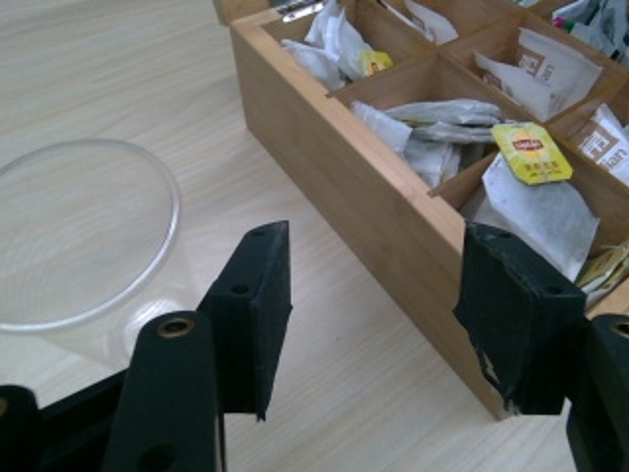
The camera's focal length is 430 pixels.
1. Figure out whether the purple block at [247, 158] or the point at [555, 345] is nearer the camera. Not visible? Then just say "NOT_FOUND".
NOT_FOUND
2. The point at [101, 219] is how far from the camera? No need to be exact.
18 cm
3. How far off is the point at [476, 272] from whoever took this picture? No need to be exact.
9 cm
